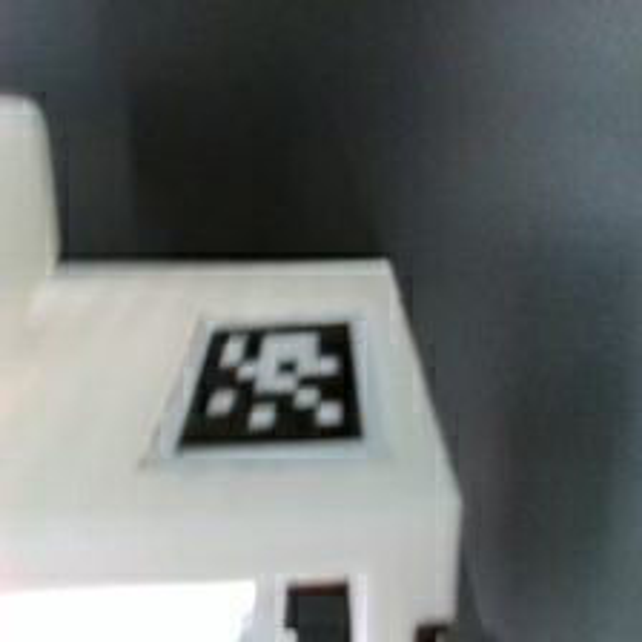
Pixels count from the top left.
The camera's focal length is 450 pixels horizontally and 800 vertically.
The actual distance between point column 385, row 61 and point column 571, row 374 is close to 0.049 m.
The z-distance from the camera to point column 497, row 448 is 0.090 m.
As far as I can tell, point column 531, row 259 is 0.083 m from the camera.
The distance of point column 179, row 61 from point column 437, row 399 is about 0.057 m.
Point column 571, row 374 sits 0.087 m from the camera.
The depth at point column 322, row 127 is 0.077 m.
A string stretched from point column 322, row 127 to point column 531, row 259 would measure 0.040 m.
